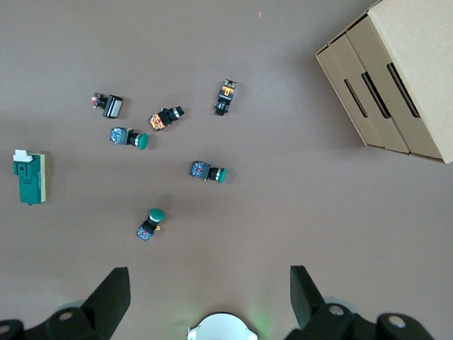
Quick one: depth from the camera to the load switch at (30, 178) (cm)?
Maybe 63.4 cm.
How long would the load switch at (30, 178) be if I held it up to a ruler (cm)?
I'd say 13.0 cm.
